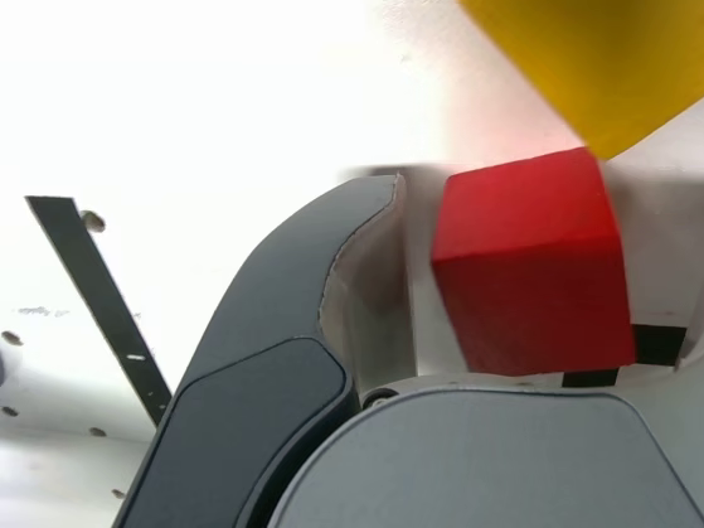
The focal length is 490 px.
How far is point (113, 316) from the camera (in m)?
0.203
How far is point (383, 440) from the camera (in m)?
0.057
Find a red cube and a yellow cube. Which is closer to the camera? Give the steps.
Red cube: pixel (537, 264), depth ≈ 10.3 cm
Yellow cube: pixel (642, 24), depth ≈ 7.7 cm
Compare the depths: 7.7 < 10.3
Answer: yellow cube
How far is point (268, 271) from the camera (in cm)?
8.9
